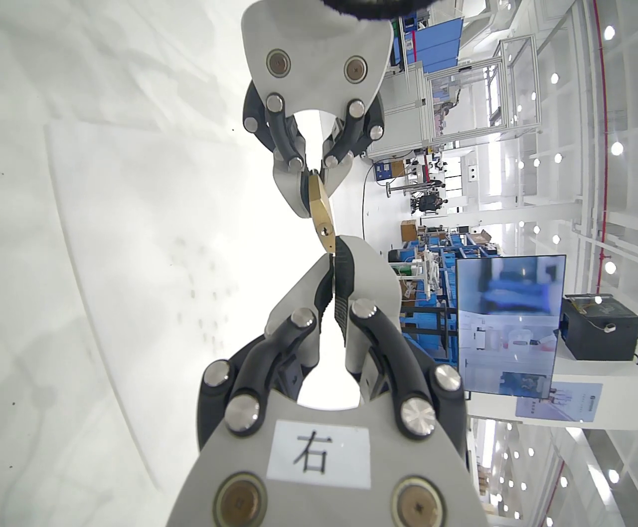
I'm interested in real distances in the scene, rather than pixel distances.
How far is the point at 405,232 located from the point at 513,241? No need to be exact.
Answer:
294 centimeters
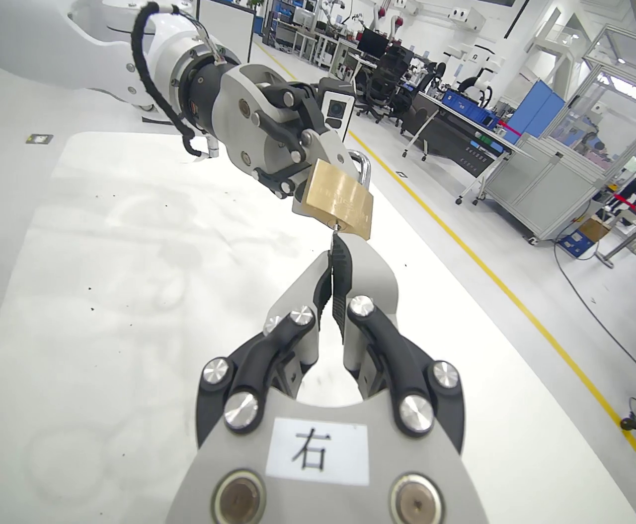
How far is the point at 485,216 located from the point at 250,266? No need to be exact.
Answer:
308 centimeters
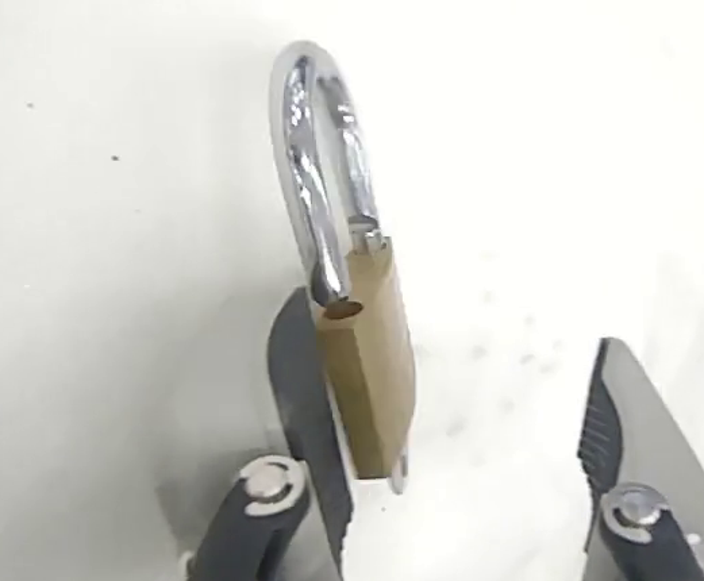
How far is the point at 456,154 located from the point at 635,88? No need to be exact.
Answer:
13 centimeters
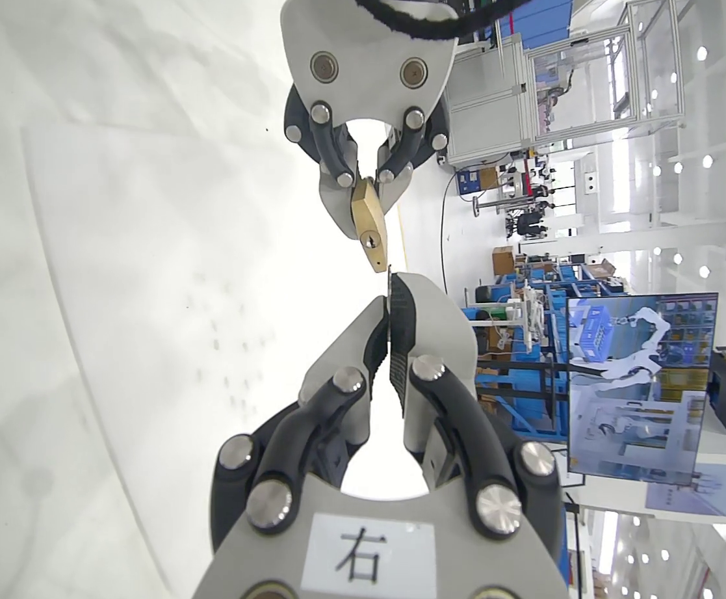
How far is the point at 691,281 located from the point at 127,465? No need to be exact.
Answer:
781 centimeters
